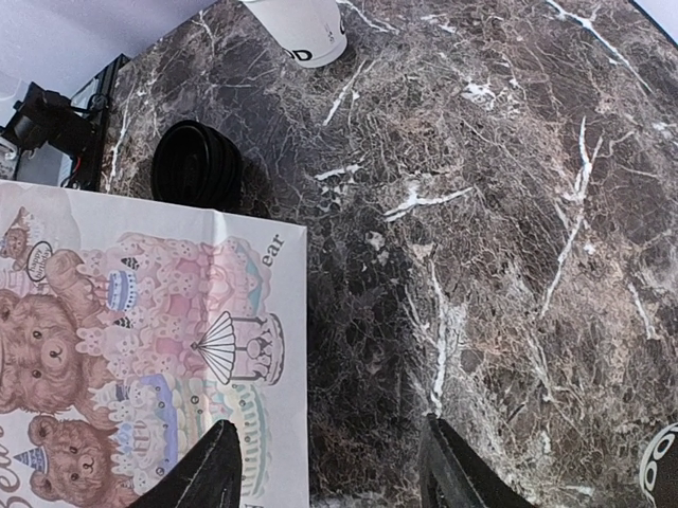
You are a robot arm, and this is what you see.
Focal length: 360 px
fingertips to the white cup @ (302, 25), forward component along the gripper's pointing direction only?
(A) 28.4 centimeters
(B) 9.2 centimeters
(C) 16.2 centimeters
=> A
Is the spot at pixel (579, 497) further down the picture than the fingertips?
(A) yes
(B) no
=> A
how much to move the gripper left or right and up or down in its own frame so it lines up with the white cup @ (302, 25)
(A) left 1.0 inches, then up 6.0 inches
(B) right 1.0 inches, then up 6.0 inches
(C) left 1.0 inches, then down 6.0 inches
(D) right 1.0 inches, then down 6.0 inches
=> A
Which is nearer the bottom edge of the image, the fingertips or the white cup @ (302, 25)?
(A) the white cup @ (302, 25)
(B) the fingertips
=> B
